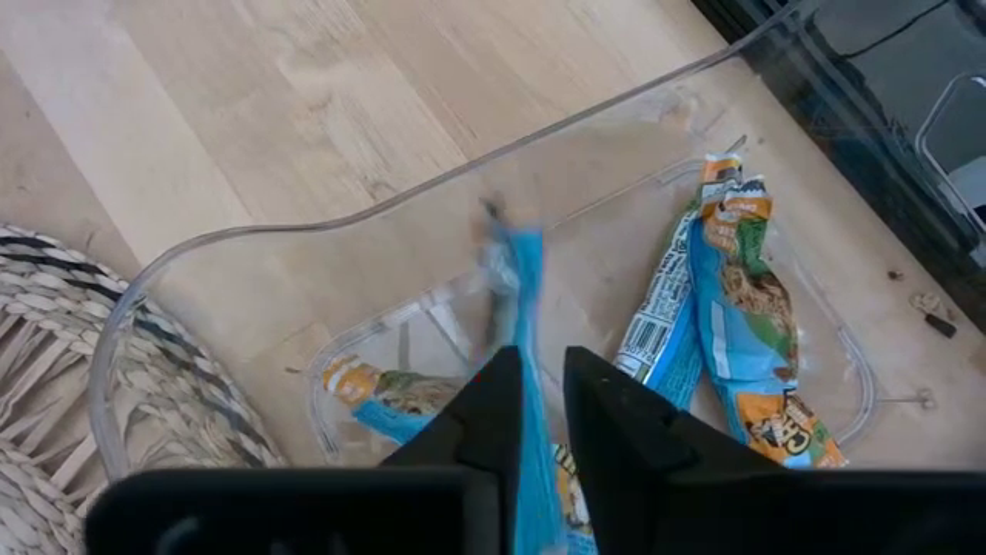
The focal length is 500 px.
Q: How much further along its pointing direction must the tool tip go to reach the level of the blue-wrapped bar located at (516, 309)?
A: 4.2 in.
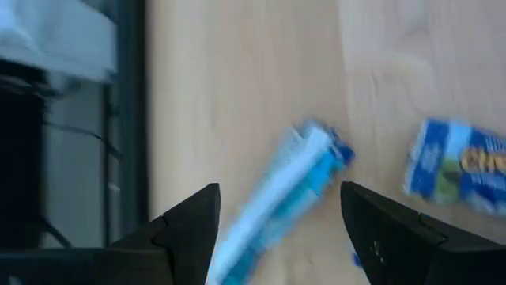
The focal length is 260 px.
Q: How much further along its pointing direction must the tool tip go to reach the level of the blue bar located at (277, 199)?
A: 1.6 in.
